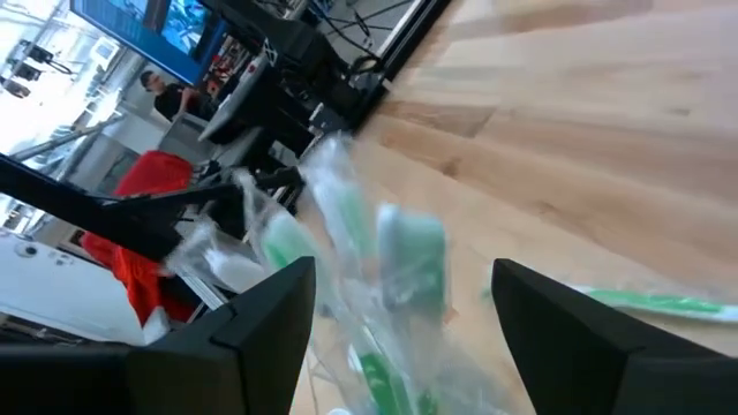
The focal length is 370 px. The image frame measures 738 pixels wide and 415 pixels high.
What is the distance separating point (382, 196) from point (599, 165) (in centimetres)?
23.9

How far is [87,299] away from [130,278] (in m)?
3.216

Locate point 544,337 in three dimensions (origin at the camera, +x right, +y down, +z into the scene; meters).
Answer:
(0.037, 0.027, 0.079)

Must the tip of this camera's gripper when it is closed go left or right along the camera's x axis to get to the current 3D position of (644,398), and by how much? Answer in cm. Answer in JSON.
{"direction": "right", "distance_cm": 3.0}

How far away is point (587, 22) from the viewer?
0.327 meters

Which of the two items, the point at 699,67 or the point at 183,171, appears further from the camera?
the point at 183,171

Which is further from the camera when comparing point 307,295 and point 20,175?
point 20,175

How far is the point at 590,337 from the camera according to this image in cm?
6.5

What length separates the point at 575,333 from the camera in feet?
0.226

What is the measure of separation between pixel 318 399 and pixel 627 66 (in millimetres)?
366

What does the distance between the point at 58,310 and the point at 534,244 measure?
470.6 centimetres

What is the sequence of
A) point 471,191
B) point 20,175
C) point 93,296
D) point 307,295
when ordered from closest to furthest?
point 307,295 < point 471,191 < point 20,175 < point 93,296

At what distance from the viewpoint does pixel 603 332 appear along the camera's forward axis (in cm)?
6.4

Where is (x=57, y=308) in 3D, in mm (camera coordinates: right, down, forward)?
(-3043, 965, 3626)

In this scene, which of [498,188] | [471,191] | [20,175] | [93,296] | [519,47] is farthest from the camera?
[93,296]

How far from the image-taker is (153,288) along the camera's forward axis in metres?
1.385

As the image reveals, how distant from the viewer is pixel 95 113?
4.135 metres

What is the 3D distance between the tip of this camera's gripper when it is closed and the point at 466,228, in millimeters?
211

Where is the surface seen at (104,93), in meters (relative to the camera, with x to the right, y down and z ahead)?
(-2.934, -1.281, 4.121)

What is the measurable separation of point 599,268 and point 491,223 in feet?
0.292

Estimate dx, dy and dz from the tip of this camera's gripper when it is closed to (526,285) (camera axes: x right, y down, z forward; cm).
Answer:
(2.5, -0.1, -2.4)

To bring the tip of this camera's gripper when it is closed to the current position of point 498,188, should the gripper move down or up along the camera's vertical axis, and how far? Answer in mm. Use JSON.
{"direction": "up", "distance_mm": 36}

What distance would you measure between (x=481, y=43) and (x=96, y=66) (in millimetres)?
4911

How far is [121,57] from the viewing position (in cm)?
411.0

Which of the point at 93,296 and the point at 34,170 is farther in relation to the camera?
the point at 93,296

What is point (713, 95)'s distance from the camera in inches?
8.42

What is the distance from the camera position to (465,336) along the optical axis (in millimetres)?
254
